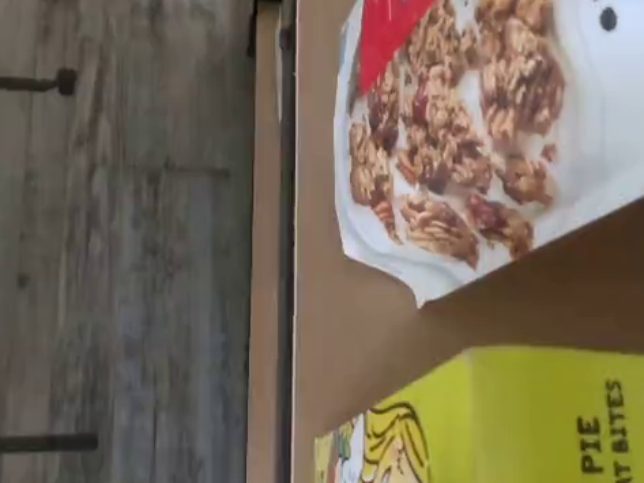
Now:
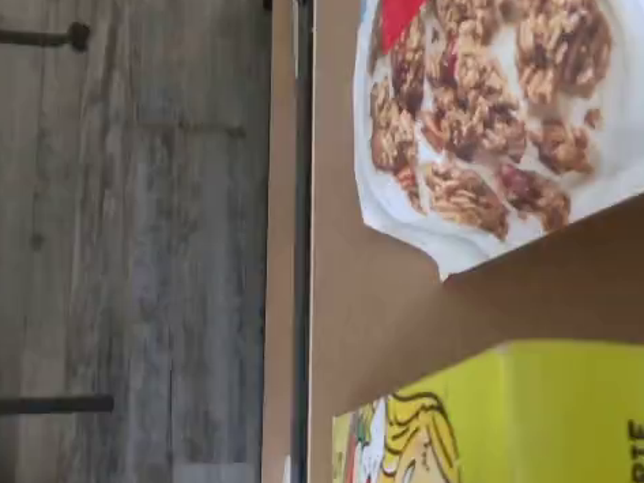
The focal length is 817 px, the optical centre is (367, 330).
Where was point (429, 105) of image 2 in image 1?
[403, 143]
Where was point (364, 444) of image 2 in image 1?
[344, 459]
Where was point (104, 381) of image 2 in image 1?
[87, 420]
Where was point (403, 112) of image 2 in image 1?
[380, 149]
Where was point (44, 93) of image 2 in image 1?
[31, 136]
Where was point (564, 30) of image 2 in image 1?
[522, 74]
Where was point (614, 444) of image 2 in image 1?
[566, 439]
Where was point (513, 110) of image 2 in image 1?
[479, 147]
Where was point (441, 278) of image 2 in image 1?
[418, 305]
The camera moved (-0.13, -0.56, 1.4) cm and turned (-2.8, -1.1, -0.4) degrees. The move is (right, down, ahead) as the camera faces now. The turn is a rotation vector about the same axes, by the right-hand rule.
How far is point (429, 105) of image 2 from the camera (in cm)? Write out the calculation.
Match in image 1: (403, 143)
Lens distortion: small
With the camera's turn undone = (403, 143) rotated by (2.8, 1.1, 0.4) degrees = (421, 101)
Disparity in x = 421 − 429 = -8 px, too small to triangulate
Depth by eye ≈ 22.5 cm
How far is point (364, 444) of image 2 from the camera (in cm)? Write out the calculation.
Match in image 1: (344, 459)
Lens distortion: small
With the camera's turn undone = (344, 459) rotated by (2.8, 1.1, 0.4) degrees = (359, 418)
Disparity in y = 418 − 444 = -26 px
Pixels from centre = 418 − 330 = 88 px
Depth = (focal length × move down − pixels from centre × move ahead) ÷ disparity = (817 × (-0.56) − 88 × 1.4) ÷ (-26) = (-457.52 − 123.2) ÷ (-26) = -580.72 ÷ (-26) = 22.3 cm
